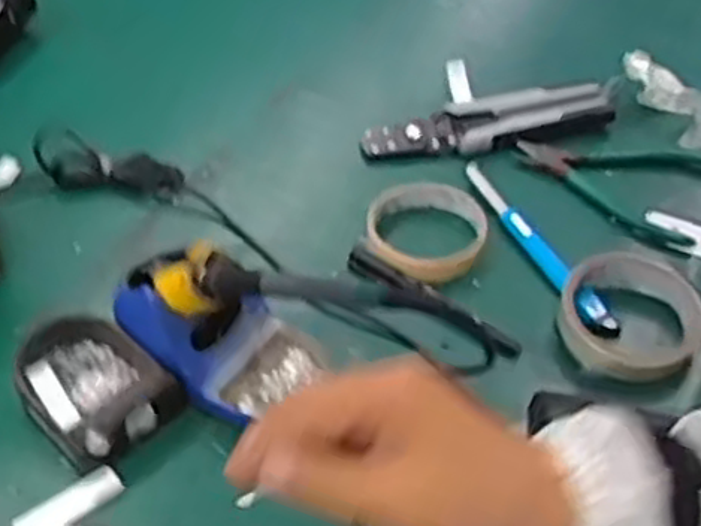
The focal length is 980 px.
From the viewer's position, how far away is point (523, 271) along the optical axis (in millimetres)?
689

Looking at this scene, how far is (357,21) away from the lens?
1215 millimetres

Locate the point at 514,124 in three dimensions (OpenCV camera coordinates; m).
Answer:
(0.127, -0.107, 0.777)

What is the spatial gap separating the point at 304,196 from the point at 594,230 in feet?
0.696

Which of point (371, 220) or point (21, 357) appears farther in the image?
point (371, 220)

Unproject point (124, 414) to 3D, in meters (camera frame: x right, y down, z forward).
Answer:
(-0.133, 0.089, 0.567)

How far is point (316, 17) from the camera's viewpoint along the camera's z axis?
3.997ft

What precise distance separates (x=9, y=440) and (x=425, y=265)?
29.4cm

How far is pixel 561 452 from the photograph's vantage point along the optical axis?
423mm

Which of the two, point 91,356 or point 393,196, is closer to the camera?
point 91,356

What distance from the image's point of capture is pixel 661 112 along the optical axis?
31.56 inches

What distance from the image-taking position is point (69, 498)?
1.817 feet

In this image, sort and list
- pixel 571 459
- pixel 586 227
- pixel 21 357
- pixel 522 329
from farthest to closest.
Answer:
pixel 586 227, pixel 522 329, pixel 21 357, pixel 571 459

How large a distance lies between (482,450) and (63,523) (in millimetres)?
264

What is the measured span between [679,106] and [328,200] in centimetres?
28.8

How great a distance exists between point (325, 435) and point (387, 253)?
0.284 metres

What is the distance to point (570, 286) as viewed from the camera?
658 mm

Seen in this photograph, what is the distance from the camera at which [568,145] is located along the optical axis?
2.525 feet

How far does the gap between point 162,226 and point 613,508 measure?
1.331 ft

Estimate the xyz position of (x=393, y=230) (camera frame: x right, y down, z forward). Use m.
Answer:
(0.031, -0.023, 0.724)

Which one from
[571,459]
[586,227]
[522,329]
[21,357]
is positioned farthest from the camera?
[586,227]

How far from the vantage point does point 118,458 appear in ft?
1.899

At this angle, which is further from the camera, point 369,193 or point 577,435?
point 369,193
